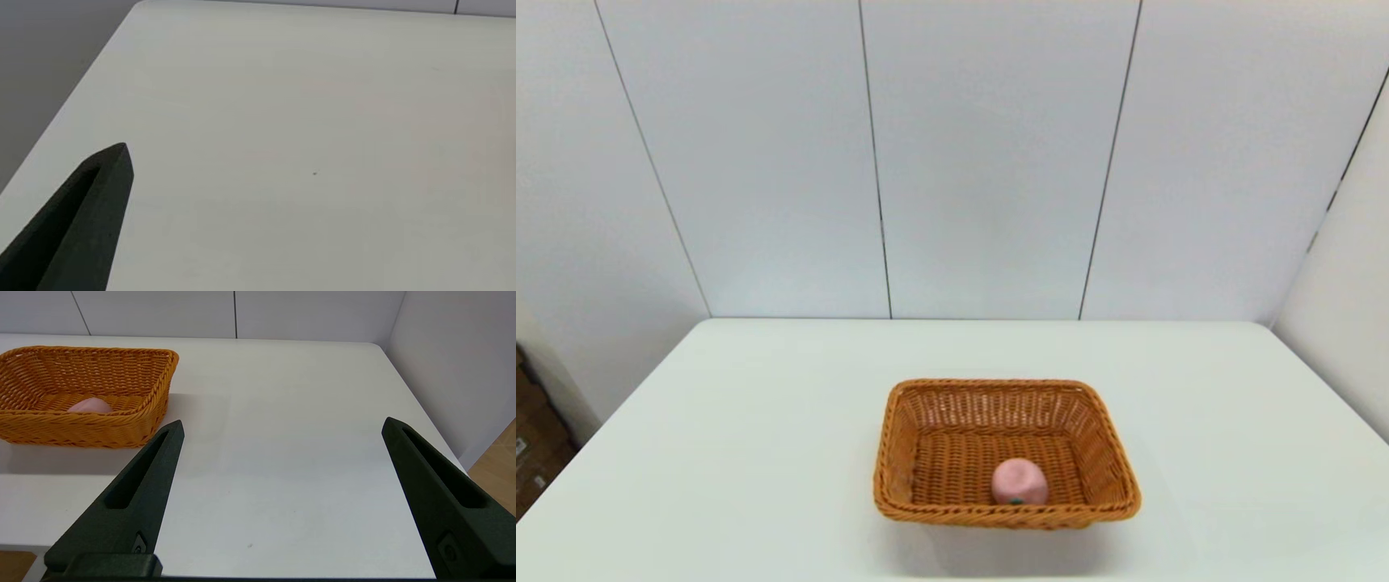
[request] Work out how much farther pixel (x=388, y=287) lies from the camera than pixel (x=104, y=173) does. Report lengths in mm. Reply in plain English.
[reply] Roughly 241mm.
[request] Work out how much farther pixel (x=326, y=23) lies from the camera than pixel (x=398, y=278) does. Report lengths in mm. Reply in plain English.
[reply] Roughly 297mm.
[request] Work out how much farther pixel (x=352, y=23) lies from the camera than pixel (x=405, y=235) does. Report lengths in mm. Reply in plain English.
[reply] Roughly 267mm.
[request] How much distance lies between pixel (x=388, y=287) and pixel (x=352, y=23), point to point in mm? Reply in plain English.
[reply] About 385mm, straight-line.
